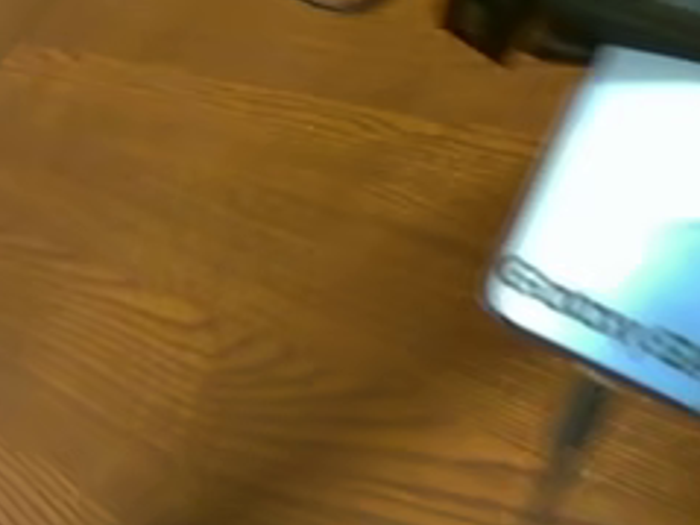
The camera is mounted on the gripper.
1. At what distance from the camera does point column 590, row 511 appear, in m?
0.381 m
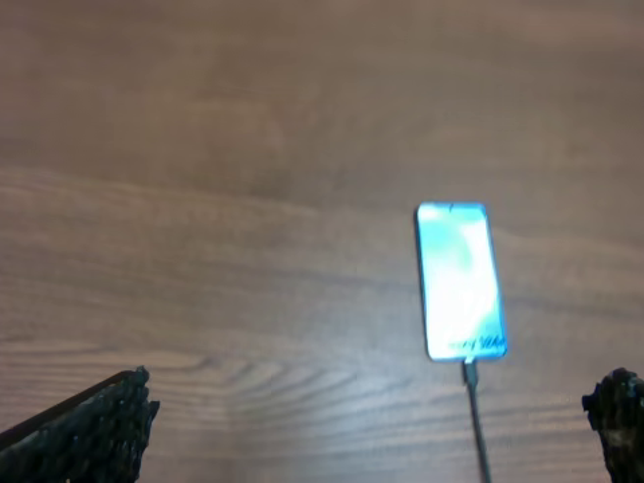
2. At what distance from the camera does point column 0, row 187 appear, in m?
0.459 m
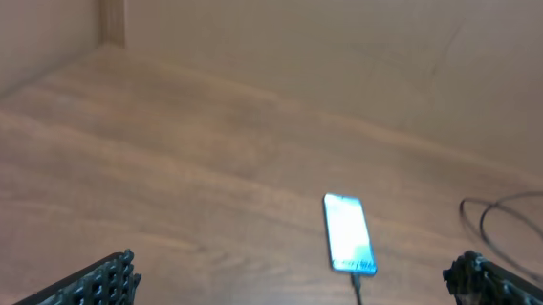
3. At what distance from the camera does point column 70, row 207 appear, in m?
0.457 m
